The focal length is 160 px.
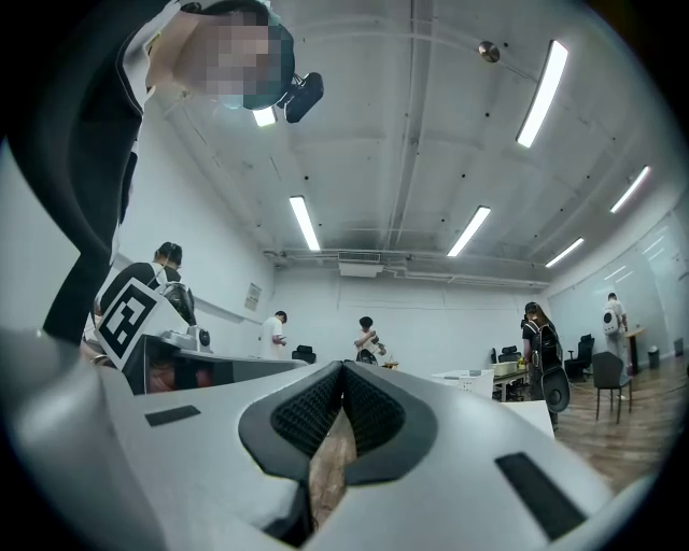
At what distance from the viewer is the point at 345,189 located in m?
2.483

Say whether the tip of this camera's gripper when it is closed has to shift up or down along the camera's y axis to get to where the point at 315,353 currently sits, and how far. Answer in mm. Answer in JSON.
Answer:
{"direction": "down", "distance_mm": 1610}

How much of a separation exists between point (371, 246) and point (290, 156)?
2.529 metres

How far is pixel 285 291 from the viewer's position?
13.248 ft

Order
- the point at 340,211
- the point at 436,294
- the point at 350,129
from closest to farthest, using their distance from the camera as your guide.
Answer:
the point at 350,129 → the point at 340,211 → the point at 436,294

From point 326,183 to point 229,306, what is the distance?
8.981ft

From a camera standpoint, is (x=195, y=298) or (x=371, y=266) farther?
(x=371, y=266)

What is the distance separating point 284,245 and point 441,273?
3607 mm

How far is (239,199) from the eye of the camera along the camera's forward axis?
7.392 ft

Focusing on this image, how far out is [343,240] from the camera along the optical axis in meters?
3.614

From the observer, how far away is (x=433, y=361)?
3092 mm

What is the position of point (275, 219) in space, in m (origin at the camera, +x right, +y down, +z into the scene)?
(-1.377, -1.210, 3.033)

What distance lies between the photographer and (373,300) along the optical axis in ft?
12.369

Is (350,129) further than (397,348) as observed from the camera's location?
No

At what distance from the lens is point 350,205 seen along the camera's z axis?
2750 millimetres

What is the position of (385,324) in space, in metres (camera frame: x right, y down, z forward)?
(0.965, 1.035, 3.521)

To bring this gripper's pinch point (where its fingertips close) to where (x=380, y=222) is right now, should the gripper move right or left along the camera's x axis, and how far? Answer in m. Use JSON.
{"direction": "right", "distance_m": 0.742}

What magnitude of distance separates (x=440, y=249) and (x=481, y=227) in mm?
1130

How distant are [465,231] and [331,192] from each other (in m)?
2.241

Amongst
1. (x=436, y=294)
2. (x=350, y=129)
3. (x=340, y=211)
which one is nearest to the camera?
(x=350, y=129)

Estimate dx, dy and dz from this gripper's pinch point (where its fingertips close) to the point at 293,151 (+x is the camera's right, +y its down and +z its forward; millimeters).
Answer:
(-690, -1841, 1769)

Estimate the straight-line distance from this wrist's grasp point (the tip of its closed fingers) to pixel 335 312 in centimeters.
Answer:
370.5

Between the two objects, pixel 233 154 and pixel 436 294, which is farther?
pixel 436 294

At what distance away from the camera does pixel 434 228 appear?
3215 mm

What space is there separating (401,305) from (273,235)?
3308mm

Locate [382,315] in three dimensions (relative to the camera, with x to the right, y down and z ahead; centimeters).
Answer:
(90.6, 85.4, 360.8)

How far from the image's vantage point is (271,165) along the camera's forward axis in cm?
203.5
